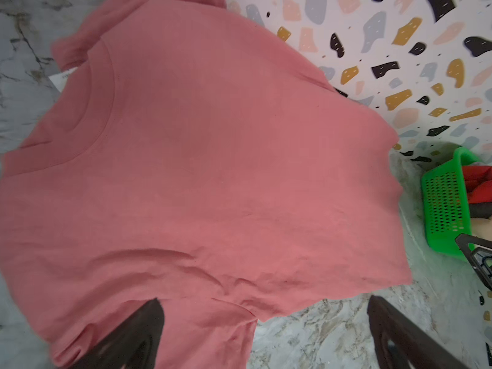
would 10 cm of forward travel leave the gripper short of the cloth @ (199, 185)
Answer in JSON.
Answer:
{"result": true}
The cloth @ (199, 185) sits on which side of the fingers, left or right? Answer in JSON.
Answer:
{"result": "left"}
